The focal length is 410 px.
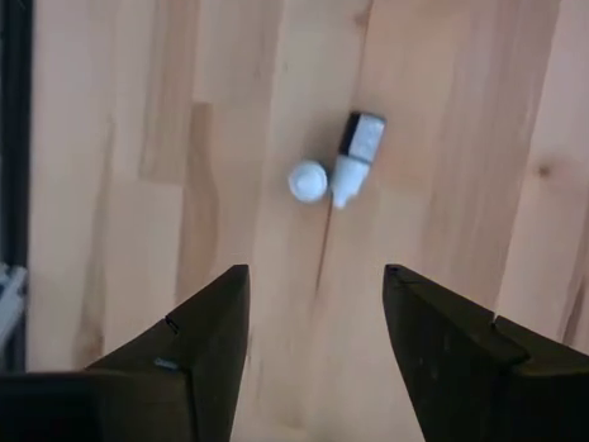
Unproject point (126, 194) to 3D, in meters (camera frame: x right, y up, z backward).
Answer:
(-0.098, 0.015, -0.236)

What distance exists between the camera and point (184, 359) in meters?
0.060

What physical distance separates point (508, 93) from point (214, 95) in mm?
151

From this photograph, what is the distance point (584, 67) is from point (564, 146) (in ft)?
0.124

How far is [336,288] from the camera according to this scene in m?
0.231

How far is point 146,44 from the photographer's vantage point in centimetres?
22.2

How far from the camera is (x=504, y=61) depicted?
20.3cm

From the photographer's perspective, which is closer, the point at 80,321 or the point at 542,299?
the point at 542,299

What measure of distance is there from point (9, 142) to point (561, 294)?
0.323 meters

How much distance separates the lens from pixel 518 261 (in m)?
0.217

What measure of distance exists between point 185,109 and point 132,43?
47 mm

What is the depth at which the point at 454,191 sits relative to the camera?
0.216 metres

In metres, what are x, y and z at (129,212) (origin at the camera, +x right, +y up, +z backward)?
(-0.097, 0.005, -0.238)

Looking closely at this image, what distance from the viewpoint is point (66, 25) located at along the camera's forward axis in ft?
0.738

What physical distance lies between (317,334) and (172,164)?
5.01 inches

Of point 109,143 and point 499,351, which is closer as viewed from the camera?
point 499,351

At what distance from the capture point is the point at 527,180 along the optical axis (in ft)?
0.691

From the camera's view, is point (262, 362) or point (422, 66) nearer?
point (422, 66)

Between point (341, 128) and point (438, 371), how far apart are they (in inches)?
6.17

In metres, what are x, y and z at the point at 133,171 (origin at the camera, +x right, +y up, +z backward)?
(-0.093, 0.028, -0.234)

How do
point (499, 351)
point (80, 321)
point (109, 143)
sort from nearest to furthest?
1. point (499, 351)
2. point (109, 143)
3. point (80, 321)

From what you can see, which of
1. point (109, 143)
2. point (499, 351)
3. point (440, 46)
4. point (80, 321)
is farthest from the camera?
point (80, 321)

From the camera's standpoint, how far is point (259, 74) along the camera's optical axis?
0.218 m
